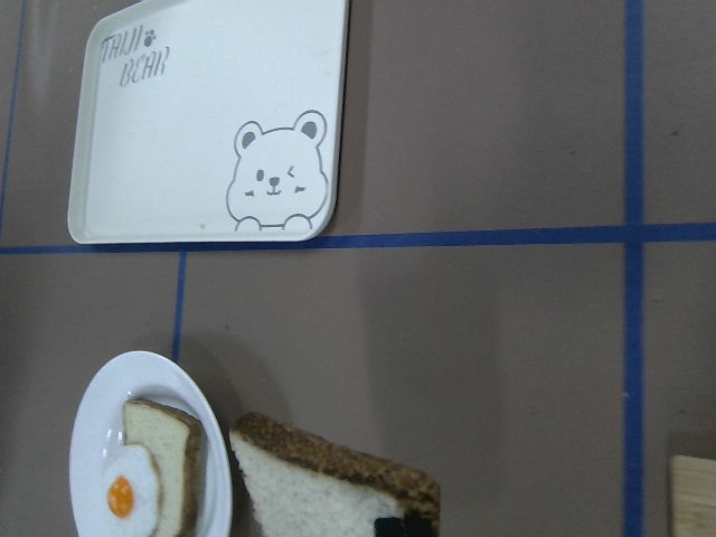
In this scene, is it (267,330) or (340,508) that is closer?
(340,508)

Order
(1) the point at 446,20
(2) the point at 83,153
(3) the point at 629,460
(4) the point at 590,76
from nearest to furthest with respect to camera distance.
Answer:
(3) the point at 629,460
(4) the point at 590,76
(1) the point at 446,20
(2) the point at 83,153

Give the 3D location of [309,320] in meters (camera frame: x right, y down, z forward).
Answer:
(-0.041, 0.044, 0.422)

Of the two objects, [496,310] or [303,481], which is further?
[496,310]

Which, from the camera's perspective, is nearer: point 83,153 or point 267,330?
point 267,330

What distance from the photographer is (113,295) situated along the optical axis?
1.869ft

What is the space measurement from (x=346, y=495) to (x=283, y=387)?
0.286 meters

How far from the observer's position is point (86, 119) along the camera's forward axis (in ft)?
2.048

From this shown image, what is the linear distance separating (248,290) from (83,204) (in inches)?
11.51

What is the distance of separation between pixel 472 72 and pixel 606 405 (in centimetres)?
23.8

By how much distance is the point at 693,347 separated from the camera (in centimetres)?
28.1

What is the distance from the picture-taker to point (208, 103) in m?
0.516

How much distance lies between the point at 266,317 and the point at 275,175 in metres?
0.125

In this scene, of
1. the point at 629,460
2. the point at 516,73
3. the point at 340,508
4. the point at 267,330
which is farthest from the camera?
the point at 267,330

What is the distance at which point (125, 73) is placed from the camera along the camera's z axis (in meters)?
0.600

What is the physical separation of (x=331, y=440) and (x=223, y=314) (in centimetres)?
15.6

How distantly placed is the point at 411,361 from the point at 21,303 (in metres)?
0.570

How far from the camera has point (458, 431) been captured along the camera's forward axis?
347 mm

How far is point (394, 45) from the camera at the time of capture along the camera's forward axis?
1.329ft

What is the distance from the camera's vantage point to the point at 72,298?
0.613m

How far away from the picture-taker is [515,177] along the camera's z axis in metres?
0.344

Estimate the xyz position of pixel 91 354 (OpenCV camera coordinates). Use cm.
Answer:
(-30.1, 9.8, 58.0)

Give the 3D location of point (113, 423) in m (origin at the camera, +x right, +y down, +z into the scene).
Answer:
(-0.245, 0.156, 0.514)
